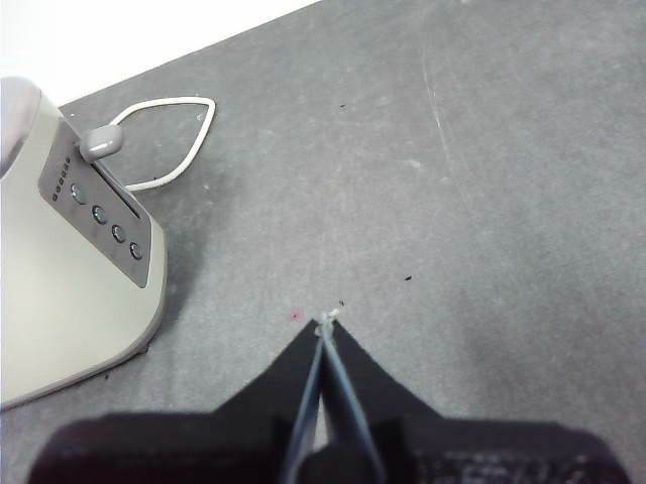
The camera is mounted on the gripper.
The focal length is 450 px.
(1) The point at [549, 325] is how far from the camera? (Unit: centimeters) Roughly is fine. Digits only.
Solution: 28
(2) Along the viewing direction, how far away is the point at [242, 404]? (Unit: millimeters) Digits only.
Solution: 82
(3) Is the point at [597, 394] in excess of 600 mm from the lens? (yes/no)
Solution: No.
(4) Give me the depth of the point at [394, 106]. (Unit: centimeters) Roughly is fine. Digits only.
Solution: 47
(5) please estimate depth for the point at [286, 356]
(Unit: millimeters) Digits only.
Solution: 103
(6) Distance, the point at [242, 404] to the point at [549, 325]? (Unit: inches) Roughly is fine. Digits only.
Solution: 10
